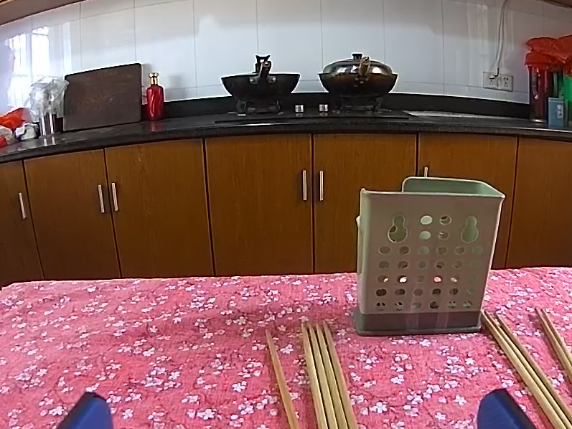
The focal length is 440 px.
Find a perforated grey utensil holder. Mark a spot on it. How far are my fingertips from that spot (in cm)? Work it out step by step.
Where the fingertips would meet: at (296, 389), depth ~ 13.1 cm
Perforated grey utensil holder: at (425, 242), depth ~ 37.3 cm
Ahead = object depth - fingertip depth = 37.3 - 13.1 = 24.2 cm
Right of the fingertips ~ 11.2 cm
Down from the fingertips ~ -6.3 cm
Straight-line distance = sqrt(ahead**2 + right**2 + down**2) = sqrt(24.2**2 + 11.2**2 + (-6.3)**2) = 27.4 cm
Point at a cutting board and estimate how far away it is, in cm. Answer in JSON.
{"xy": [98, 95], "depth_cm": 178.4}
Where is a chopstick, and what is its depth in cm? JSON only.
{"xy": [286, 397], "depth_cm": 32.3}
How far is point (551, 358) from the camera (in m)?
0.354
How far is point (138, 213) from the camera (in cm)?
150.9
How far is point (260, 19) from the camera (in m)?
1.747
